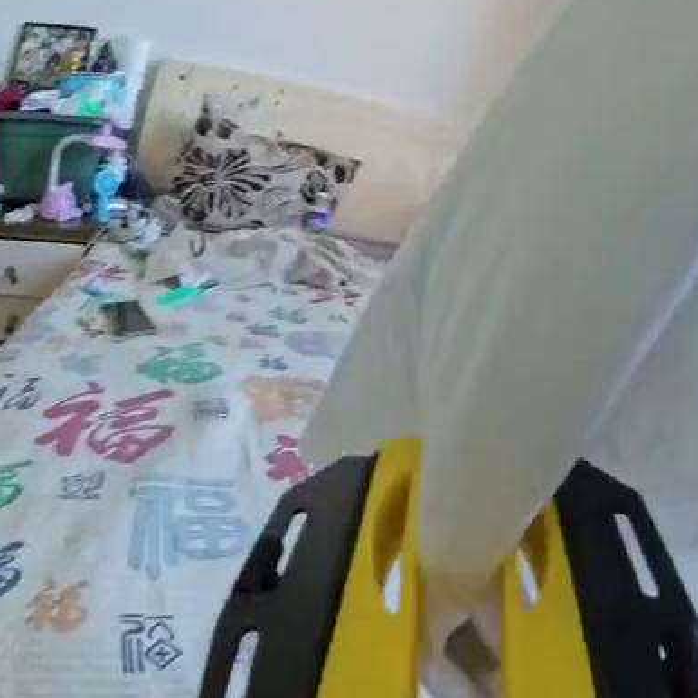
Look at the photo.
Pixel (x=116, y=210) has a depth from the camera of 1.75 m.
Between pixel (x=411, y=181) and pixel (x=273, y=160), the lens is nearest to pixel (x=273, y=160).
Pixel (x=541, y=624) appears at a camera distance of 0.06 m.
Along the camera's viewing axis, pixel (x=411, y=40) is 2.04 m out.
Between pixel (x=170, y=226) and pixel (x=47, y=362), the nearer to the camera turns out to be pixel (x=47, y=362).
